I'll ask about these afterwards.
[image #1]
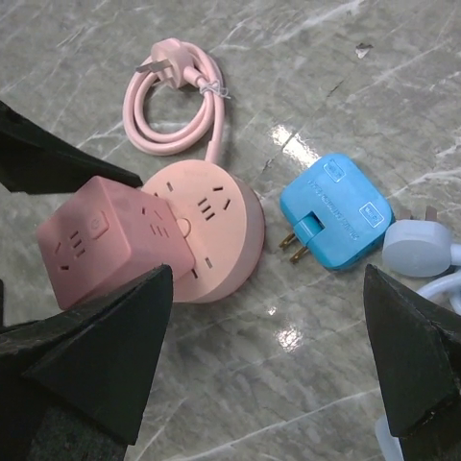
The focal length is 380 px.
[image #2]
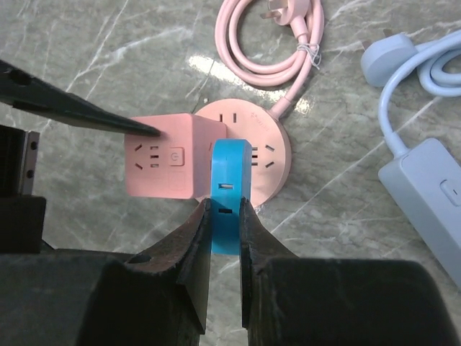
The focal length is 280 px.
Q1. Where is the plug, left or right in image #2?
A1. right

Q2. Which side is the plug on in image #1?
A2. right

